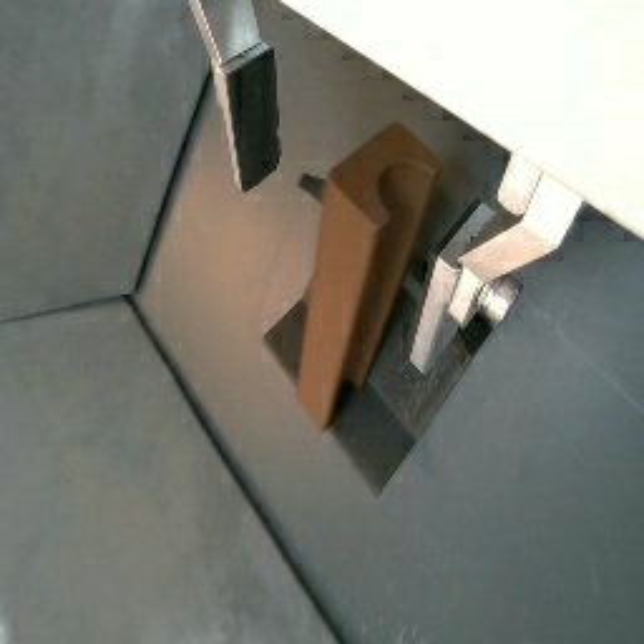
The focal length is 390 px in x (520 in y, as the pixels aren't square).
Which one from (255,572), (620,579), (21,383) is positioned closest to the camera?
(620,579)

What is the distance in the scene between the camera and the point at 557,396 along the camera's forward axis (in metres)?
0.23

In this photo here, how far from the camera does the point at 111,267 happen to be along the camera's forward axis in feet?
1.36

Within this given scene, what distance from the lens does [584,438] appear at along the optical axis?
0.23 m

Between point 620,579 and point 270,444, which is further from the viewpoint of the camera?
point 270,444

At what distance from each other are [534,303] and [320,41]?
0.21 m

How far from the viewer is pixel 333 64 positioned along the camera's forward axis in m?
0.29

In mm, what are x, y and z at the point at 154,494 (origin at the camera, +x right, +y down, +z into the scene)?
(-148, 120, 362)

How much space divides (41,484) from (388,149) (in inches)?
15.31

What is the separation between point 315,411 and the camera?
26.1 cm

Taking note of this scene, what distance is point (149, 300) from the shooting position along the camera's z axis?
42.3 cm

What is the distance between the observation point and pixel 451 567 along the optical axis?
0.28m

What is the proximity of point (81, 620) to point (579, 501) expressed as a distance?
0.38 m

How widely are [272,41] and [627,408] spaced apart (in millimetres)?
311

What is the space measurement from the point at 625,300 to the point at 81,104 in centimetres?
42.5

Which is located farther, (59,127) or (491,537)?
(59,127)

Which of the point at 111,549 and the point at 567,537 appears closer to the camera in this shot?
the point at 567,537

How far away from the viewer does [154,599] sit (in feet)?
1.09

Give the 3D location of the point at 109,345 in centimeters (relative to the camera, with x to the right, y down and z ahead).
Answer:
(-21.9, 1.9, 41.7)

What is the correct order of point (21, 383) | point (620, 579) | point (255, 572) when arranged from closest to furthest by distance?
point (620, 579)
point (255, 572)
point (21, 383)

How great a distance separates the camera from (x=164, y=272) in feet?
1.33

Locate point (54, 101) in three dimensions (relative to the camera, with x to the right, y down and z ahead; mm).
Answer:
(-231, -146, 344)

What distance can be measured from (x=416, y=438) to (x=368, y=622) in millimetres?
130
